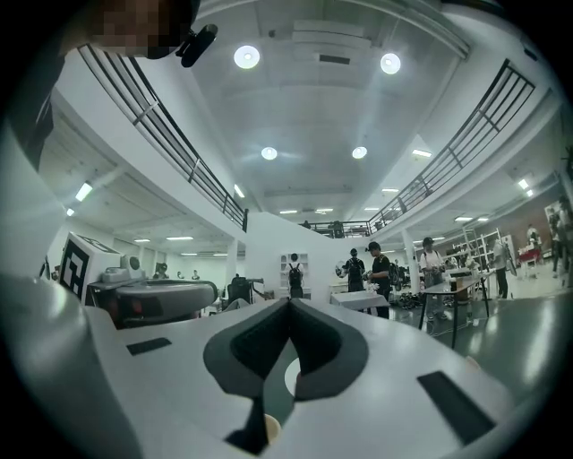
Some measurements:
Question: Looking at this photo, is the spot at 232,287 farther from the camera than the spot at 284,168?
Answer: No.

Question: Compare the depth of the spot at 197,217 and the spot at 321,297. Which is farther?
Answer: The spot at 321,297, I'd say.

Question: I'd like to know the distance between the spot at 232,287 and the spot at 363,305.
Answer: Just about 2.58 m.

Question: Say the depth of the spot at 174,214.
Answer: Approximately 3.11 m.

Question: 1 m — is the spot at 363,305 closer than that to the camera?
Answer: No.

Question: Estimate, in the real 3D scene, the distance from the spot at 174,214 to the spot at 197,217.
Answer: Somewhere around 1.13 m.

